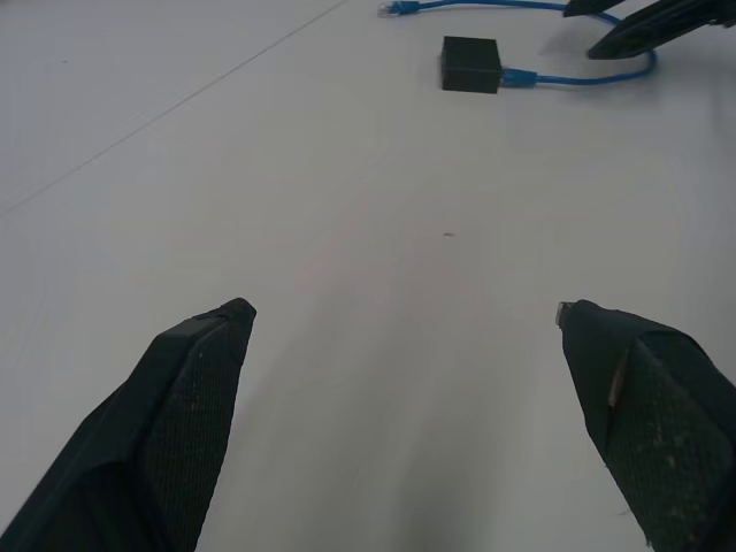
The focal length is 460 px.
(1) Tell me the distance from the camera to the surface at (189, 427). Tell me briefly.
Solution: Its depth is about 6.9 centimetres.
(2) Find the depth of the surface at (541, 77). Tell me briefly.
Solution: It's 34.0 centimetres away.
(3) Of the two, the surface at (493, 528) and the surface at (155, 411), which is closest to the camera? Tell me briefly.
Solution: The surface at (155, 411) sits closer.
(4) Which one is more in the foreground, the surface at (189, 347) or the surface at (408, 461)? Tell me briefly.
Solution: I'd say the surface at (189, 347).
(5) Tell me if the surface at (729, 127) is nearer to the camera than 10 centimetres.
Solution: No
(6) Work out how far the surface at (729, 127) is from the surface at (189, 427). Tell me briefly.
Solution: 39.1 centimetres
